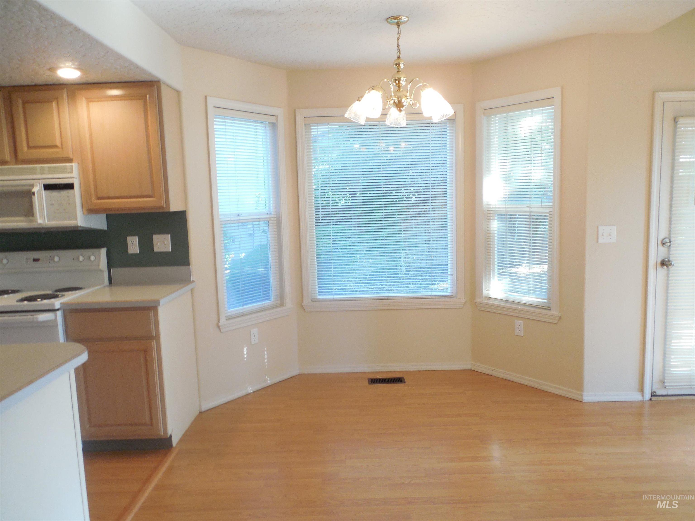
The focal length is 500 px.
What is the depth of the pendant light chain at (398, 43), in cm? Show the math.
Edge pixels: (398, 23), (398, 58)
Actual span ≈ 20.7 cm
Span in pixels = 58 - 23 = 35 px
Depth = focal length * actual span / span in pixels = 500 * 20.7 / 35 = 295.7 cm
